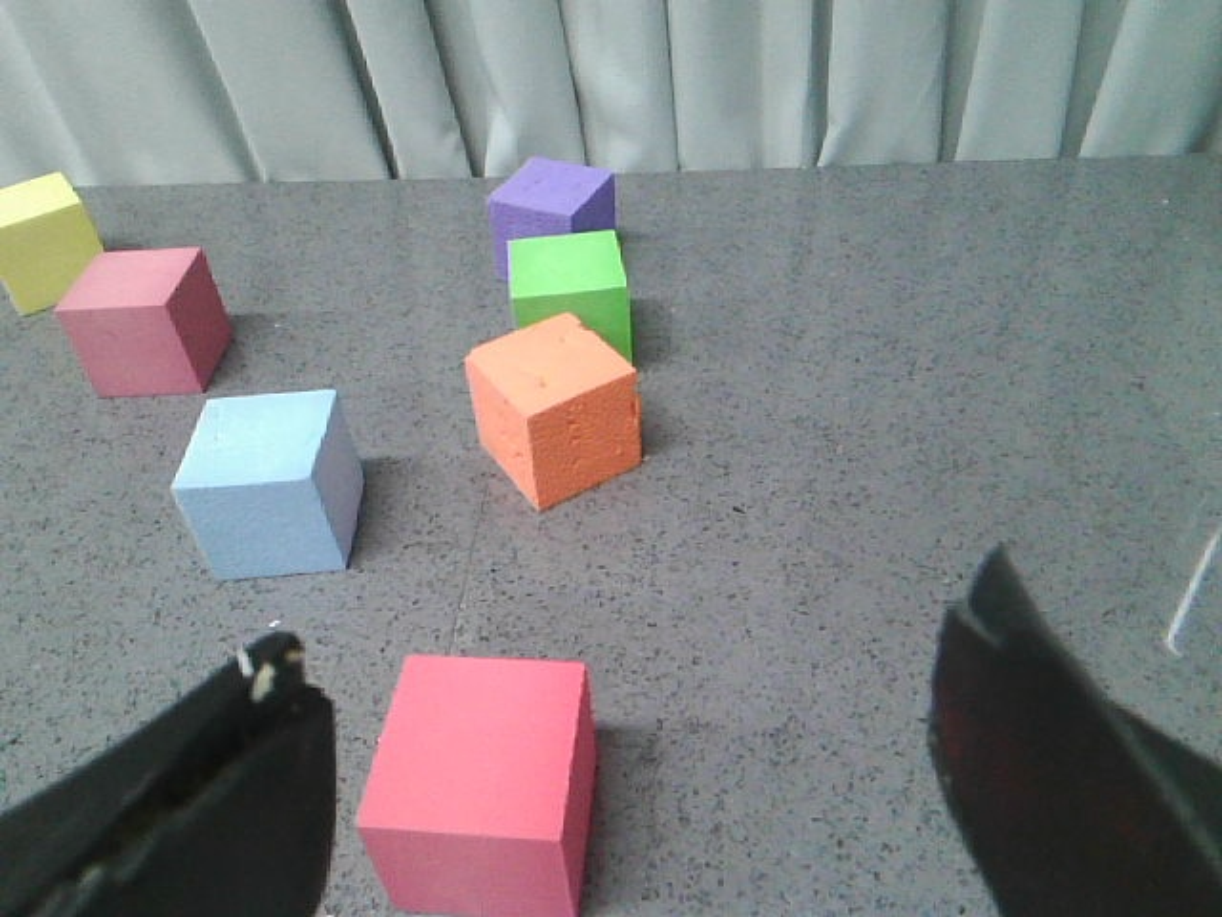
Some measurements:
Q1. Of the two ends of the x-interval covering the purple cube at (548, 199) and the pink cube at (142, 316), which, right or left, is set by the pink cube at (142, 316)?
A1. left

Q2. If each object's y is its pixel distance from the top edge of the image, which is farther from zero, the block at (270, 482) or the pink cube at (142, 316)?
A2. the block

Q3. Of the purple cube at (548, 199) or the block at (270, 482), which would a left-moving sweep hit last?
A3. the block

